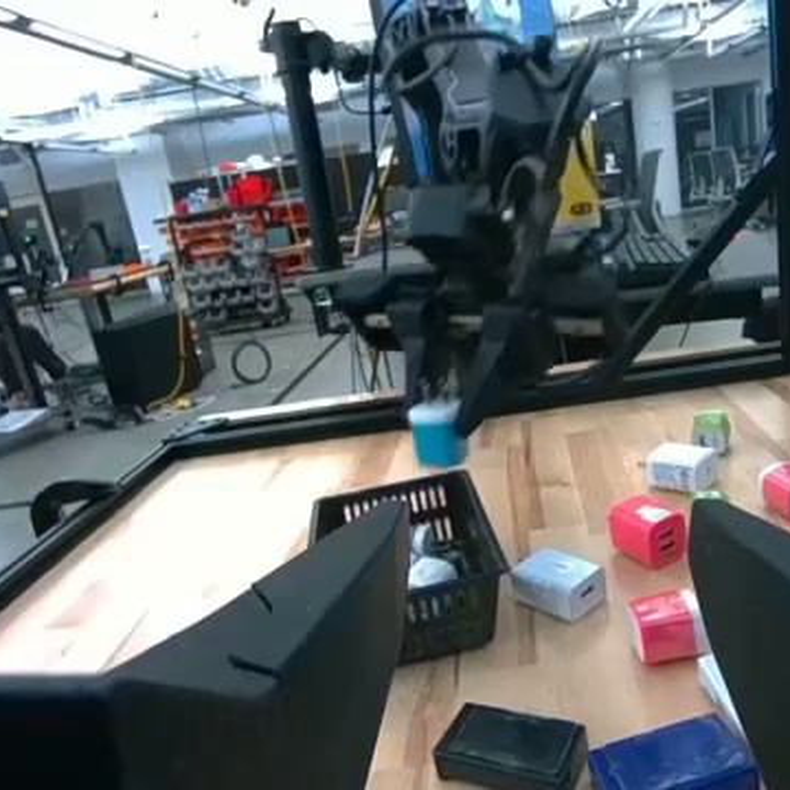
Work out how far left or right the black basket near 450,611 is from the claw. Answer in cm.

3.2 to the left

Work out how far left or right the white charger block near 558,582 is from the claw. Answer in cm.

3.0 to the right

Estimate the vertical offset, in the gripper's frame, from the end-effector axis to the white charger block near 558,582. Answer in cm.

18.7 down

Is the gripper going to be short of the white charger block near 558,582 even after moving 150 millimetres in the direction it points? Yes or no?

yes

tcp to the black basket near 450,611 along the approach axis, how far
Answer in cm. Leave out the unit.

23.3

